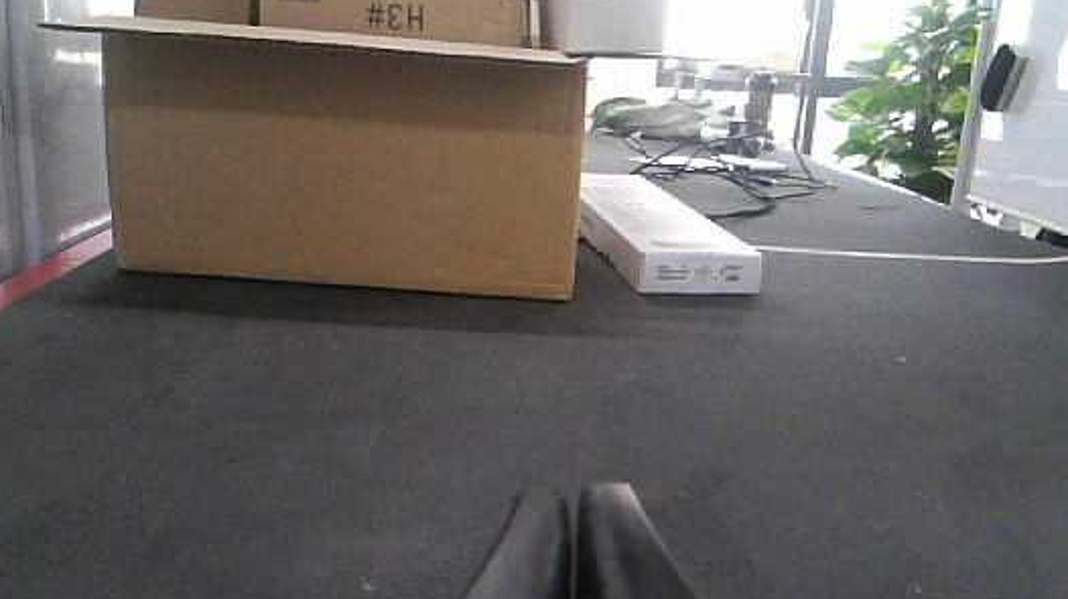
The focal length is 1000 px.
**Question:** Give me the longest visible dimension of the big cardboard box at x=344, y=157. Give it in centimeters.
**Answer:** 44.1 centimeters.

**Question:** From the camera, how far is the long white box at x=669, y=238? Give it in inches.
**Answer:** 44.2 inches.

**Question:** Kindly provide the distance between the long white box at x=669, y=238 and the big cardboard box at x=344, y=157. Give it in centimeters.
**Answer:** 37.4 centimeters.

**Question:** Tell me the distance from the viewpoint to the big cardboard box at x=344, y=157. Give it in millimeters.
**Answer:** 947 millimeters.

